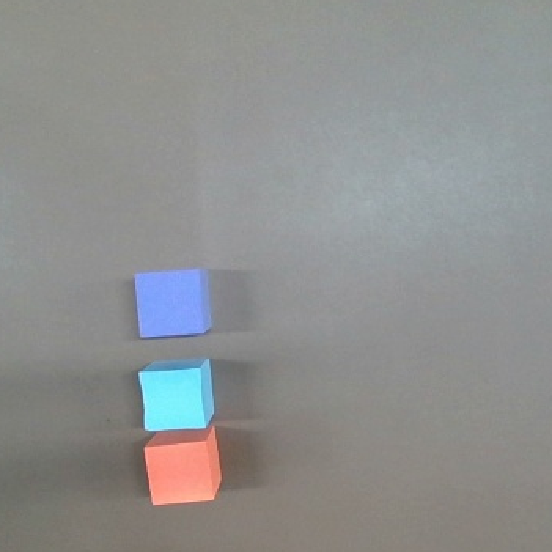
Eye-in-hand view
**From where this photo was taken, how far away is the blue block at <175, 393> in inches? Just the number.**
23.1

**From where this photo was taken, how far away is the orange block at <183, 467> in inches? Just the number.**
23.4

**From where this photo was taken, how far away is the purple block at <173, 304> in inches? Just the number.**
22.5

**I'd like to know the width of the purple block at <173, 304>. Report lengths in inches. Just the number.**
2.8

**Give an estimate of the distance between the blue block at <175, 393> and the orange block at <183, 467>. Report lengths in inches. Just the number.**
2.9

